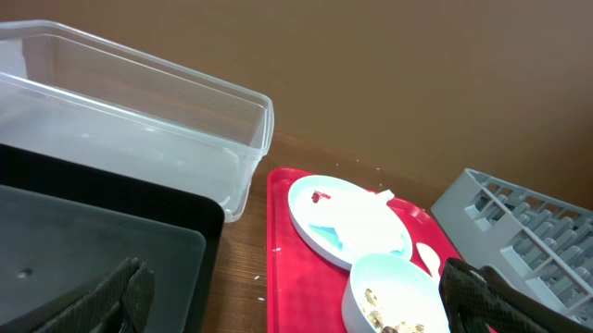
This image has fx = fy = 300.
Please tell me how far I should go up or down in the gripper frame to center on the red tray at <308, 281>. Down 181 millimetres.
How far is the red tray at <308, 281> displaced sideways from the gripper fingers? Right 12 millimetres.
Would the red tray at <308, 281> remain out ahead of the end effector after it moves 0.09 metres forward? Yes.
